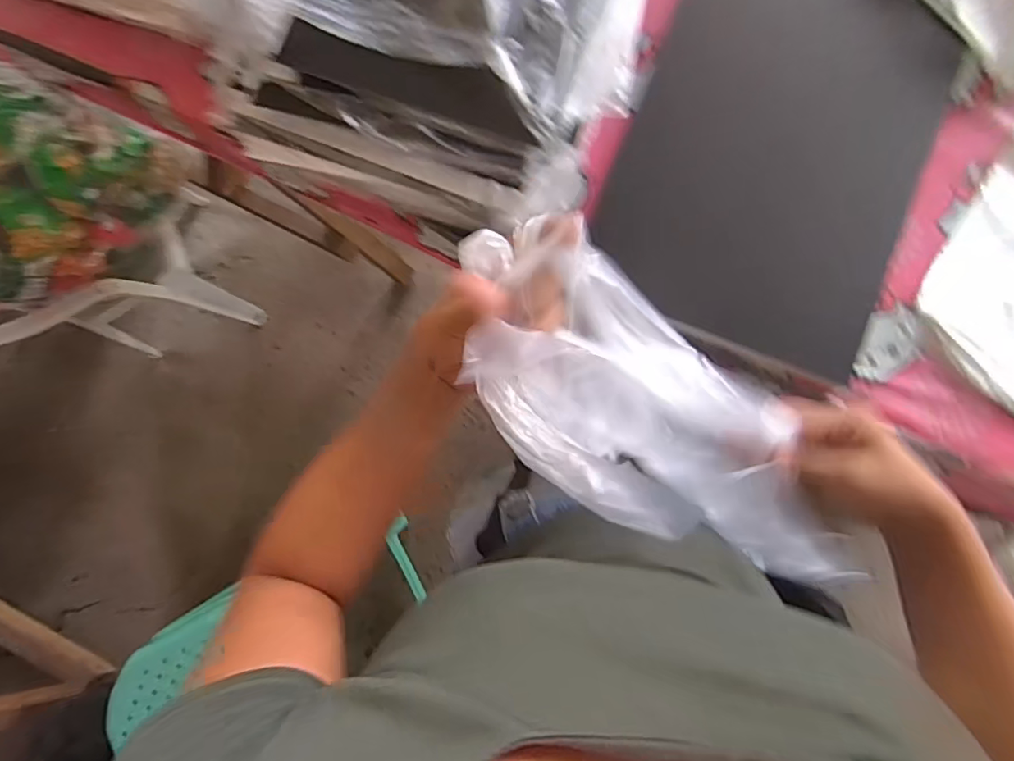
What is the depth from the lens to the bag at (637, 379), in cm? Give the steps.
Opposite edges: (462, 239), (856, 577)
True span parallel to the image plane ~ 32.0 cm
Span in pixels = sqrt((856 - 462)**2 + (577 - 239)**2) = 519 px
Focal length ~ 530 px
Depth = focal length * true span / span in pixels = 530 * 32.0 / 519 = 32.7 cm
